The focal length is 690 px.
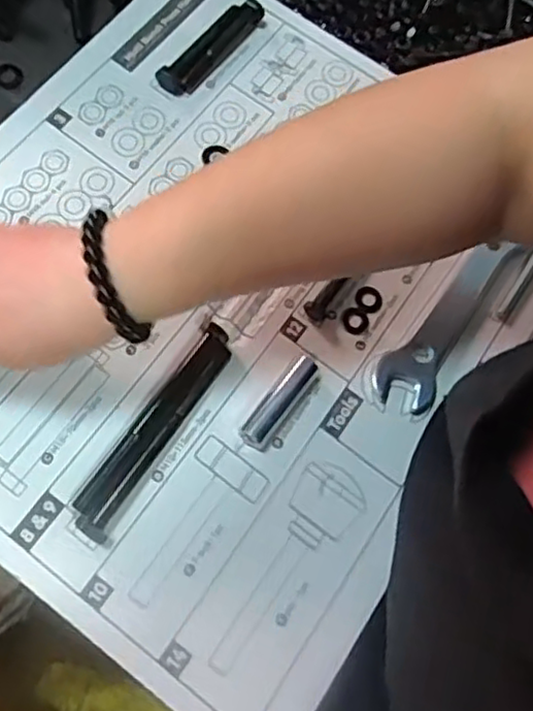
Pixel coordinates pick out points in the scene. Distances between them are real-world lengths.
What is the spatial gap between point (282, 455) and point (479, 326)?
0.476 ft

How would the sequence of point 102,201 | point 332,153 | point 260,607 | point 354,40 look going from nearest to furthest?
point 332,153
point 260,607
point 102,201
point 354,40

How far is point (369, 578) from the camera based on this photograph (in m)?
0.368

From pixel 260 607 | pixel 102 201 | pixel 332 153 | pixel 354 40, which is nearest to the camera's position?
pixel 332 153

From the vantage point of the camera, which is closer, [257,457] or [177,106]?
[257,457]

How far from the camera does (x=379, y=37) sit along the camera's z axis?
0.473 metres

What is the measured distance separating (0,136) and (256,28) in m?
0.188

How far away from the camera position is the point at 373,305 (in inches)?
16.13

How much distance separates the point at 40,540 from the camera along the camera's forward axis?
0.348 m

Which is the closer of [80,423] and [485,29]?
[80,423]

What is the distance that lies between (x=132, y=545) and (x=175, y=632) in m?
0.046

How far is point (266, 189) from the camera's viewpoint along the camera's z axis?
0.928 ft

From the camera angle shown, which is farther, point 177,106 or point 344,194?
point 177,106

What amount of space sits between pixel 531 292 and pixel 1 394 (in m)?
0.305

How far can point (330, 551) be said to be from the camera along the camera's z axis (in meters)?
0.369

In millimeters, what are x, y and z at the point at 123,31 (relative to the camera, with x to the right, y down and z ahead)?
(-97, -219, 439)

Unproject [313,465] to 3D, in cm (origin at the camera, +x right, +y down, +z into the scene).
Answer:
(2.5, 5.8, 38.0)

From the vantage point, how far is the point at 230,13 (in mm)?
447

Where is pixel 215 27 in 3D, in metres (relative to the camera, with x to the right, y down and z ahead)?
(-0.034, -0.221, 0.441)

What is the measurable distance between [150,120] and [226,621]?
294 millimetres

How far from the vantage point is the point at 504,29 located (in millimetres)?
479

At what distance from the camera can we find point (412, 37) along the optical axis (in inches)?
18.69

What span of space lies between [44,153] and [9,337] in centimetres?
15.5
